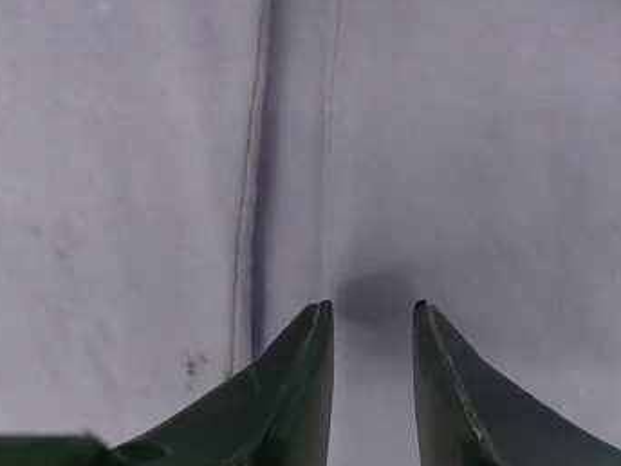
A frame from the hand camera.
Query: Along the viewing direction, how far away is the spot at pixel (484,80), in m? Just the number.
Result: 0.141
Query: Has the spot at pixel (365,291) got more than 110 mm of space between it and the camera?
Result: Yes.
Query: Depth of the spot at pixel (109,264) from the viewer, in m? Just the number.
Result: 0.168
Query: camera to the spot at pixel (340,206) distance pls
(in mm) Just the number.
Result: 155
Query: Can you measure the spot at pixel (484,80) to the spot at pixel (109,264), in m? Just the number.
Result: 0.093
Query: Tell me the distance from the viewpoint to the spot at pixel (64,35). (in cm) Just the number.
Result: 15.0
